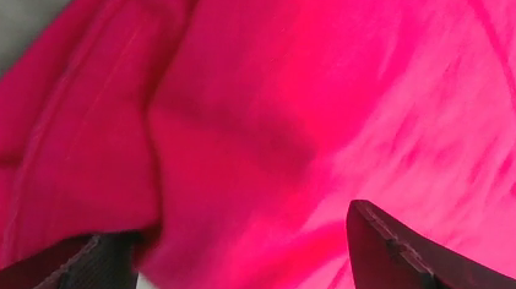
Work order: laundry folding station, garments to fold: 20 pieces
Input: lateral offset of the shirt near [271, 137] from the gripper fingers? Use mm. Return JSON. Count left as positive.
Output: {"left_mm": -7}
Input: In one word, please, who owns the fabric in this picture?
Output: Unknown
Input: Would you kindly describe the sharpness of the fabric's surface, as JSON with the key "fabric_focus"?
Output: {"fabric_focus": "soft and somewhat blurry"}
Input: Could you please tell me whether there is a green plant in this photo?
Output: No, there is no green plant in view.
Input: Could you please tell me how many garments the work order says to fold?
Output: 20 pieces
